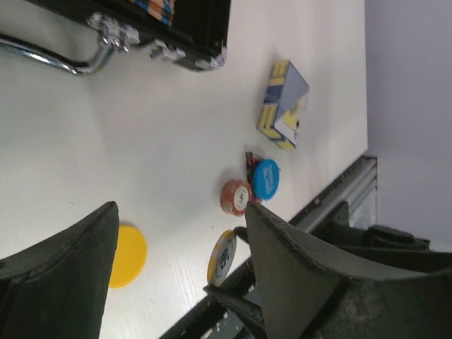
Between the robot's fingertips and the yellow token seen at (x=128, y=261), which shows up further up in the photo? The robot's fingertips
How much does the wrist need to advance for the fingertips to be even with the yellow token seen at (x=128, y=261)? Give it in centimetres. 1.9 centimetres
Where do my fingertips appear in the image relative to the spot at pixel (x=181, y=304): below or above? Above
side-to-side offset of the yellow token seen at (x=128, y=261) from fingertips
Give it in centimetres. Left 4.5 centimetres
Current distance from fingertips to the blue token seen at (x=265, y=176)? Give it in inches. 9.1 inches
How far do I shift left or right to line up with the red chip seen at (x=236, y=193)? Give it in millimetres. Right 57 millimetres
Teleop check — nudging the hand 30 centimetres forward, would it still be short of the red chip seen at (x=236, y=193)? Nope
